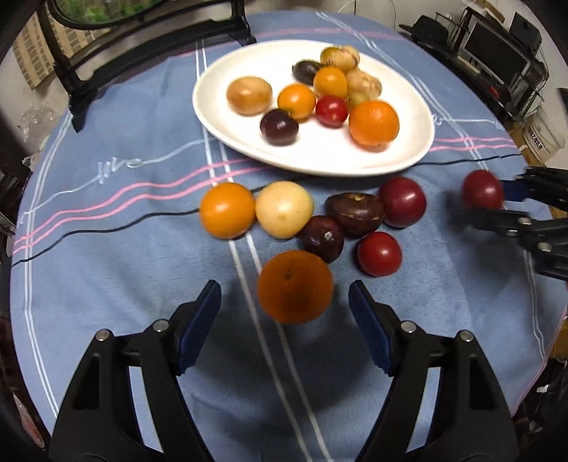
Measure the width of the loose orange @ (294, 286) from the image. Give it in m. 0.044 metres
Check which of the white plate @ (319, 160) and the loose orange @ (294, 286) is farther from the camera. the white plate
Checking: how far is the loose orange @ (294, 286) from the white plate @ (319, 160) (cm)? 10.8 centimetres
